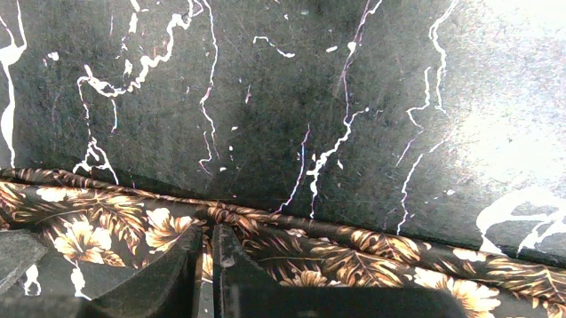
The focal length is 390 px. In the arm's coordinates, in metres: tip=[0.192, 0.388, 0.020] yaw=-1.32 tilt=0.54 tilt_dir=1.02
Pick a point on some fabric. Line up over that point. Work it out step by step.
Fabric: pixel (111, 225)
Going straight down, the gripper lands at: (212, 224)
Gap right in the picture ~ -0.037 m
Gap up in the picture ~ -0.001 m
Picture right, in the arm's axes = (cos(yaw), sin(yaw)) = (cos(-1.32), sin(-1.32)) = (0.248, -0.969)
Picture up, in the arm's axes = (-sin(yaw), cos(yaw)) = (0.969, 0.248)
Move = gap right * picture right + gap up * picture up = -0.037 * (0.248, -0.969) + (-0.001) * (0.969, 0.248) = (-0.010, 0.036) m
Goal = tip + move = (0.192, 0.388) + (-0.010, 0.036) = (0.182, 0.424) m
Length of the move = sqrt((-0.010)**2 + 0.036**2) = 0.037 m
Already lined up (within 0.02 m)? 0.037 >= 0.02, so no
